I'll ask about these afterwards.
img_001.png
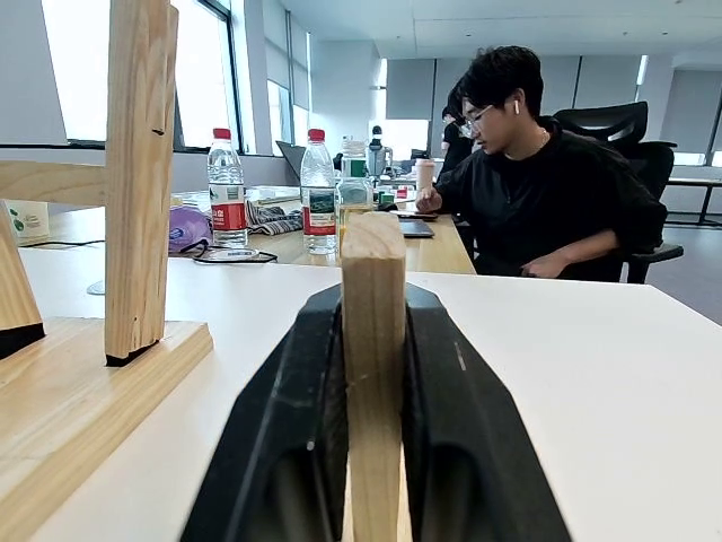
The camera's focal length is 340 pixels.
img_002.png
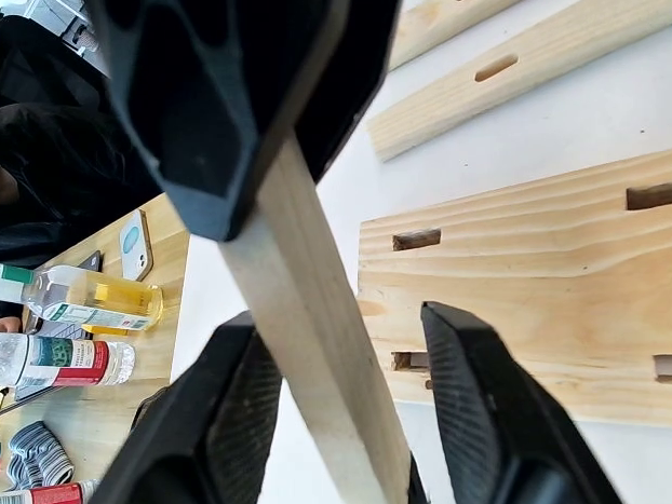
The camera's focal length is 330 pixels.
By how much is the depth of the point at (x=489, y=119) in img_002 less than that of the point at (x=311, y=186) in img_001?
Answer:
42.1 cm
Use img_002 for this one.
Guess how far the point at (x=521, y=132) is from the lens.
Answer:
About 24.3 cm
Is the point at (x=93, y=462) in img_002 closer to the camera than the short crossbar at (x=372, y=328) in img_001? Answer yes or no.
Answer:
No
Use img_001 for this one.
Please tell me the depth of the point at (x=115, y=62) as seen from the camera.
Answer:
About 19.3 cm
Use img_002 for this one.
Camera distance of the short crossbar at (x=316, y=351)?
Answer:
About 6.9 cm
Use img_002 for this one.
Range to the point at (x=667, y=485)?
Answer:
About 13.7 cm
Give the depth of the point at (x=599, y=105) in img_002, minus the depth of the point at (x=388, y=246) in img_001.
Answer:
14.5 cm
